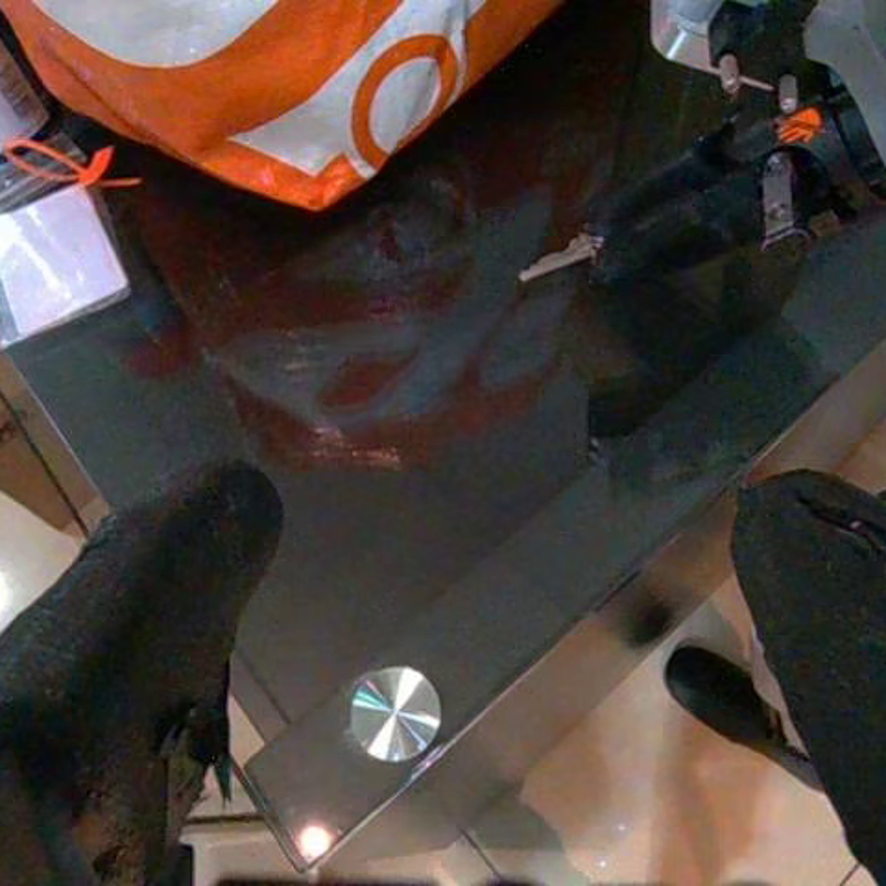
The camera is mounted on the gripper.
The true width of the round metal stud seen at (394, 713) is 27 mm.
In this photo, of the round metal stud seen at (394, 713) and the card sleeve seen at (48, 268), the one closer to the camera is the round metal stud.
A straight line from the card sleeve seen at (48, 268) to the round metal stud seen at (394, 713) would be 240 mm long.
